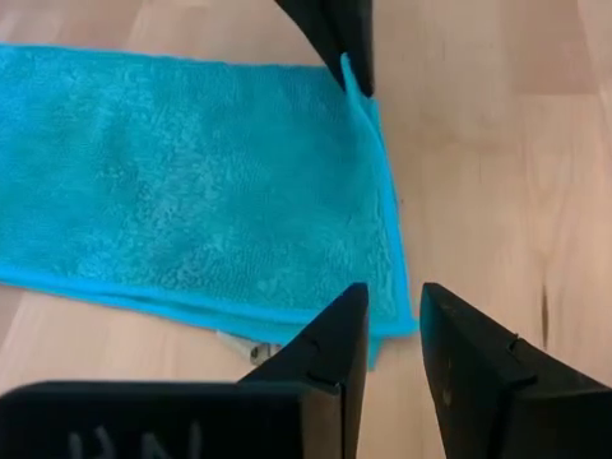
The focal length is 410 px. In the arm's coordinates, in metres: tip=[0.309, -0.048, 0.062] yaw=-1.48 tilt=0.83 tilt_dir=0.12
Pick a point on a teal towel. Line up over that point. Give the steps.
Teal towel: at (170, 184)
Where the gripper would land: (388, 356)
Error right in the image ≈ -0.109 m
Error up in the image ≈ 0.086 m
Image right, in the arm's axes = (cos(yaw), sin(yaw)) = (cos(-1.48), sin(-1.48)) = (0.091, -0.996)
Image up, in the arm's axes = (-sin(yaw), cos(yaw)) = (0.996, 0.091)
Move = error right · image right + error up · image up = -0.109 · (0.091, -0.996) + 0.086 · (0.996, 0.091) = (0.076, 0.116) m
New position = tip + move = (0.309, -0.048) + (0.076, 0.116) = (0.385, 0.068) m
Distance to move = √(0.076² + 0.116²) = 0.139 m
Lined up to begin with (within 0.02 m)? 0.139 ≥ 0.02, so no
